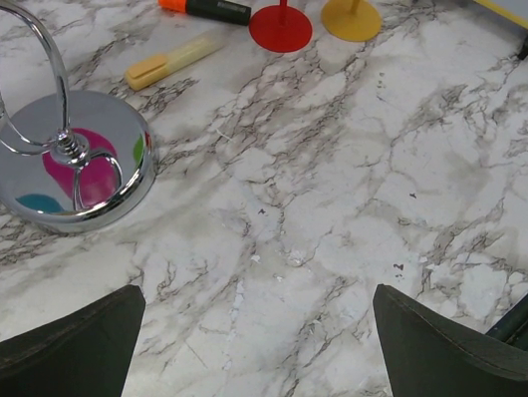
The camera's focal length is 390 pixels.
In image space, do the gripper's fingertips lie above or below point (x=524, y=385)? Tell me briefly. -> In the image, the gripper's fingertips are above point (x=524, y=385).
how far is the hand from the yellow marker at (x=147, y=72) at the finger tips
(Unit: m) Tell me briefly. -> The fingertips are 0.344m from the yellow marker at (x=147, y=72).
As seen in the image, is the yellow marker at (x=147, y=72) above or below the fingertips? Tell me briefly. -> In the image, the yellow marker at (x=147, y=72) is above the fingertips.
